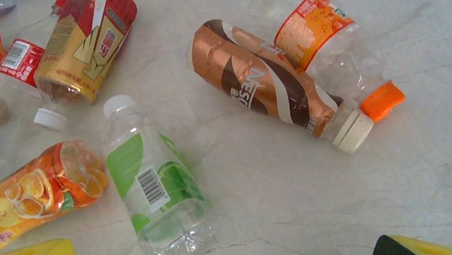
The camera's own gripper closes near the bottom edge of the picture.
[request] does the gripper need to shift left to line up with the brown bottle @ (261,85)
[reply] no
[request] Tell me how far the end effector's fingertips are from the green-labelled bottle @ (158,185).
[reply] 0.142 metres
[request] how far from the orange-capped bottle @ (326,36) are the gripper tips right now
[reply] 0.201 metres
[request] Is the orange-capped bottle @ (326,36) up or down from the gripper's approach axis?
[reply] up
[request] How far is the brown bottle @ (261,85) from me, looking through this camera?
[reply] 0.236 metres
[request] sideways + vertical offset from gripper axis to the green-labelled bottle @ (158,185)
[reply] 0.048 metres to the left, 0.058 metres down
